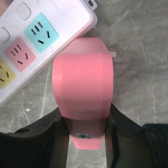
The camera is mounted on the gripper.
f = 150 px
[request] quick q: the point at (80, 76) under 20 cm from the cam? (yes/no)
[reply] yes
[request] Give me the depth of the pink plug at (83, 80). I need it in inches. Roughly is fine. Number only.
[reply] 3
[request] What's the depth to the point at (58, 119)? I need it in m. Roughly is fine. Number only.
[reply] 0.10
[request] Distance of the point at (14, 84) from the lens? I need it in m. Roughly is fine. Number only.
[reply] 0.22
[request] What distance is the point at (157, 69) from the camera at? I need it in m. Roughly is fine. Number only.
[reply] 0.19
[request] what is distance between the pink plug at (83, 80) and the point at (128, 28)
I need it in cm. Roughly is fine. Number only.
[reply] 13
